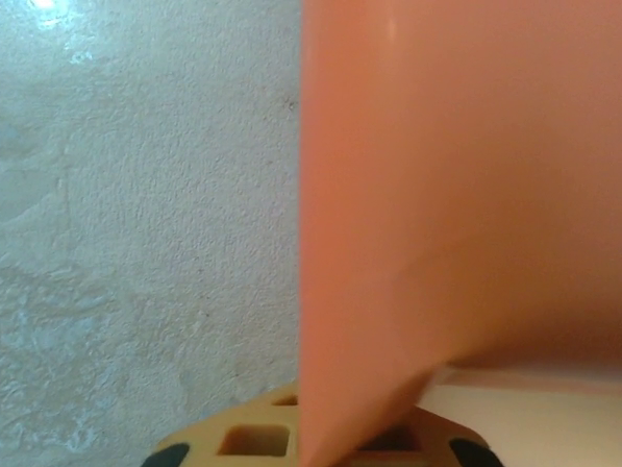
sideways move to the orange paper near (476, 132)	4.3 centimeters right.
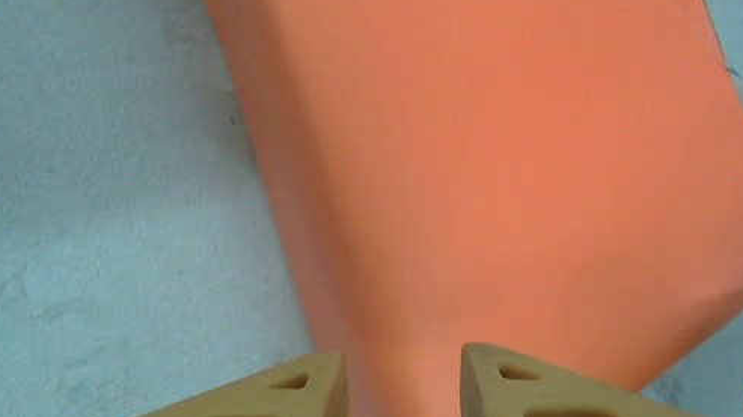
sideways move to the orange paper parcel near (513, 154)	3.0 centimeters right.
